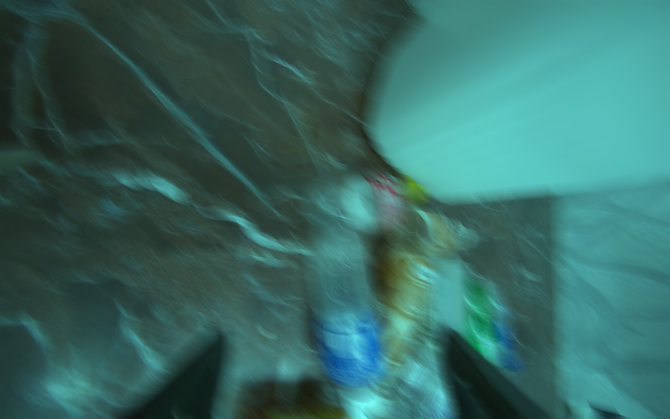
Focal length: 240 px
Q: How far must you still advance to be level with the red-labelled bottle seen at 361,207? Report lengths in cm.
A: 15.4
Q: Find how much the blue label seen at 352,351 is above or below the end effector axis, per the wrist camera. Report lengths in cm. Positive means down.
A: +11.5
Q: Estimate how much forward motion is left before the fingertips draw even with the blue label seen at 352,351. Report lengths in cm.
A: 7.4
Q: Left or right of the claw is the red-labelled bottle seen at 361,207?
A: right
